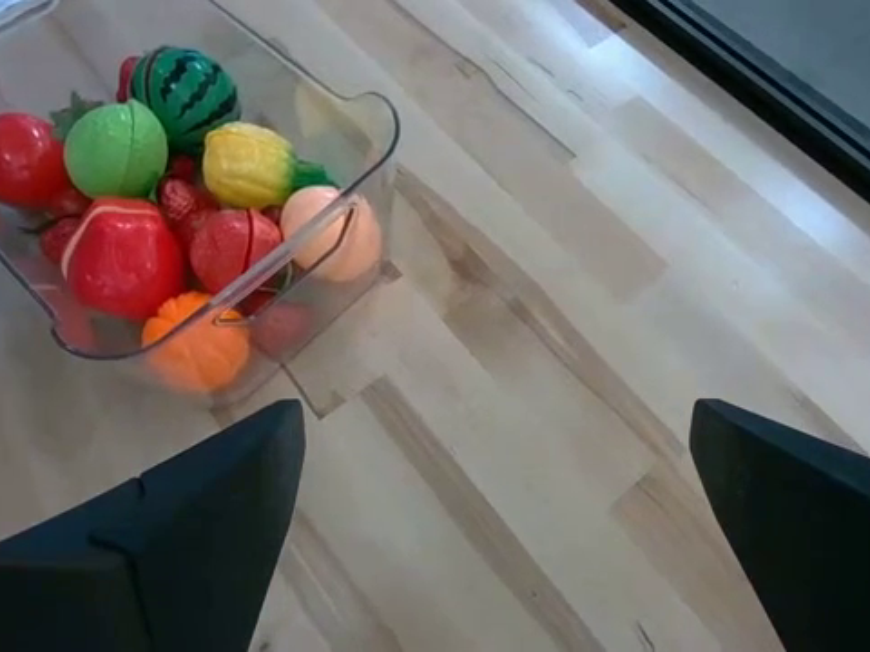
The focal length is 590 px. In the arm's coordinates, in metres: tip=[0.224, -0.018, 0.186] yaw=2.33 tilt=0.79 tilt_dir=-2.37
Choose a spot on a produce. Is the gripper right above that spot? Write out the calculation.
Produce: pixel (173, 200)
Where the gripper would land: (486, 532)
Gap right in the picture ≈ -0.174 m
Gap up in the picture ≈ 0.174 m
Picture right, in the arm's axes = (cos(yaw), sin(yaw)) = (cos(2.33), sin(2.33)) = (-0.688, 0.725)
Picture up, in the arm's axes = (-sin(yaw), cos(yaw)) = (-0.725, -0.688)
Move = gap right × picture right + gap up × picture up = -0.174 × (-0.688, 0.725) + 0.174 × (-0.725, -0.688) = (-0.006, -0.246) m
Goal = tip + move = (0.224, -0.018) + (-0.006, -0.246) = (0.218, -0.264) m
Length of the move = √((-0.006)² + (-0.246)²) = 0.246 m
Lined up (within 0.02 m)? 0.246 ≥ 0.02, so no
